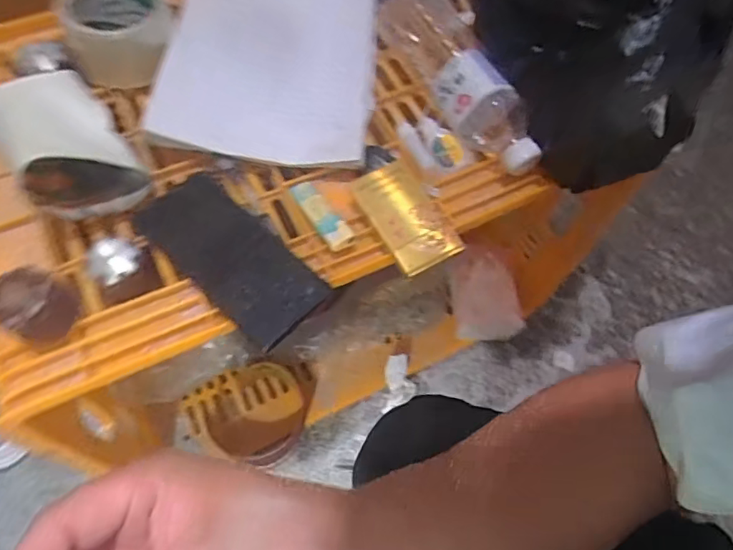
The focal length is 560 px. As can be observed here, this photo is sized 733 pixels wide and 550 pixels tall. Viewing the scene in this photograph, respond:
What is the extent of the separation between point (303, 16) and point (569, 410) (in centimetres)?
51.4

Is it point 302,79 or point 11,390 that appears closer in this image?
point 11,390

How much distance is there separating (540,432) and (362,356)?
1.922 feet

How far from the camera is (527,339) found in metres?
0.93

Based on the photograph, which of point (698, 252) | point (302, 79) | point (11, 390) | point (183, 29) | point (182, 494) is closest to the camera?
point (182, 494)

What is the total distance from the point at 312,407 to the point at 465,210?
0.47 meters

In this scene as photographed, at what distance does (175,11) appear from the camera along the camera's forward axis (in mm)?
602

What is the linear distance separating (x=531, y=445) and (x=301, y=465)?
58.9cm

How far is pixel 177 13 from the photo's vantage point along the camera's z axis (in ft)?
2.00

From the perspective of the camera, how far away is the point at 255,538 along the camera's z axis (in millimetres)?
196

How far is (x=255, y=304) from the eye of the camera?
16.85 inches

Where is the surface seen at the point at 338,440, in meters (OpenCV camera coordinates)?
(-0.043, 0.252, 0.845)

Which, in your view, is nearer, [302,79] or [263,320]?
[263,320]

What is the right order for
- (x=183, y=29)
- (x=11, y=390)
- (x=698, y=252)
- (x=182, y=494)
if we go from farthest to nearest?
(x=698, y=252) → (x=183, y=29) → (x=11, y=390) → (x=182, y=494)

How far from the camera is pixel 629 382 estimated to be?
0.34m

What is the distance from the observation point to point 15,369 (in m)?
0.41

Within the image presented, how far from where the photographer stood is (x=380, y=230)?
1.524 feet

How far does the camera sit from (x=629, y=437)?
1.003ft

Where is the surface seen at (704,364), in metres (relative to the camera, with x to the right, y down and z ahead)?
(0.178, 0.047, 0.293)

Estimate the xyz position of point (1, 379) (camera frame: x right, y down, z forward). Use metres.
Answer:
(-0.267, 0.076, 0.406)

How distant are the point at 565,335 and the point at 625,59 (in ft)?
2.01

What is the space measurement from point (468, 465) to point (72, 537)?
0.579ft

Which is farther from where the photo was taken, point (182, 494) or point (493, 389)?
point (493, 389)
